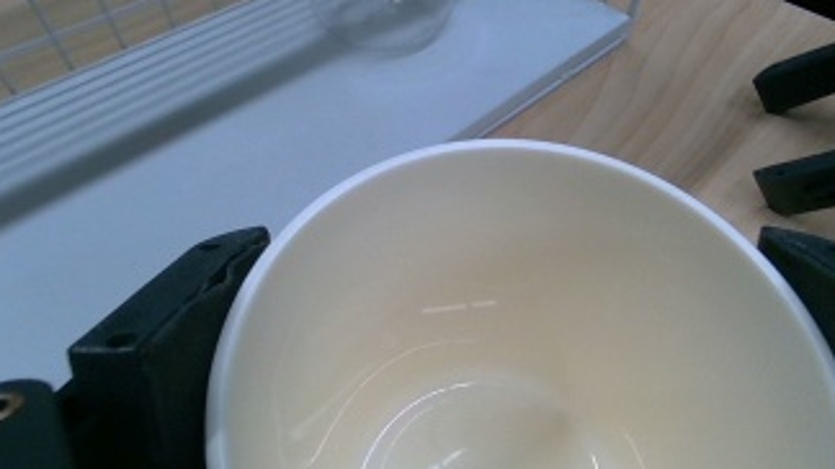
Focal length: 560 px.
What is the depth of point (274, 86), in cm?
25.9
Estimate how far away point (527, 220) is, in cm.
10.3
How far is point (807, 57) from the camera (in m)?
0.263
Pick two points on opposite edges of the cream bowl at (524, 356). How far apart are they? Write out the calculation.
Physical size ~ 8.2 cm
Edges: (222, 335), (818, 335)
Apparent size = 818 - 222 = 596 px
